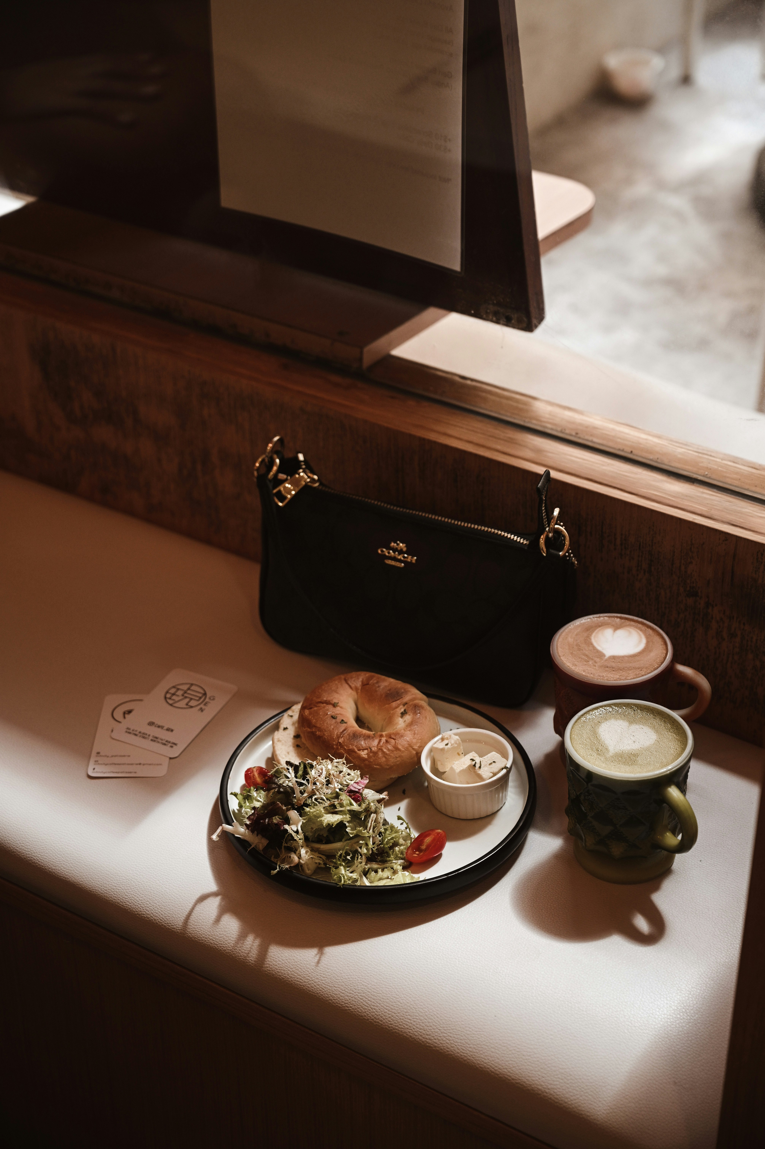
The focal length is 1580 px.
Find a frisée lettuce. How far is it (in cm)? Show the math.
Location: (323, 825)
Edge pixels: (231, 793), (418, 878)
Size in pixels = √((418 - 231)² + (878 - 793)²) = 205 px
True size ≈ 14.1 cm
Depth = focal length × true size / size in pixels = 1580 × 14.1 / 205 = 108.7 cm
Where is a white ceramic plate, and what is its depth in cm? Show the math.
Location: (419, 812)
Edge pixels: (221, 815), (529, 819)
Size in pixels = √((529 - 221)² + (819 - 815)²) = 308 px
True size ≈ 22.0 cm
Depth = focal length × true size / size in pixels = 1580 × 22.0 / 308 = 112.9 cm
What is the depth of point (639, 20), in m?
1.08
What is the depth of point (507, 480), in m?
1.24
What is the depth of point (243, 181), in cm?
136.2
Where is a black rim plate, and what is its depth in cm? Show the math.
Location: (410, 887)
Edge pixels: (237, 850), (529, 825)
Size in pixels = √((529 - 237)² + (850 - 825)²) = 293 px
True size ≈ 20.0 cm
Depth = focal length × true size / size in pixels = 1580 × 20.0 / 293 = 107.8 cm
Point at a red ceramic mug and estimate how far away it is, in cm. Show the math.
Location: (616, 665)
Edge pixels: (552, 661), (703, 676)
Size in pixels = √((703 - 552)² + (676 - 661)²) = 152 px
True size ≈ 11.0 cm
Depth = focal length × true size / size in pixels = 1580 × 11.0 / 152 = 114.3 cm
